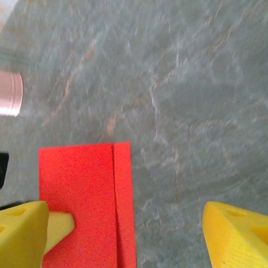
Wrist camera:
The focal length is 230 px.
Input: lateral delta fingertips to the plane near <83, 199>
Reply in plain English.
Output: Lining my fingers up with the plane near <83, 199> takes a sideways move of 4.2 centimeters left.
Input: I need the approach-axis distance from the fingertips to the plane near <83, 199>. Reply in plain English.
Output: The forward distance from the fingertips along the approach axis to the plane near <83, 199> is 9.8 centimeters.
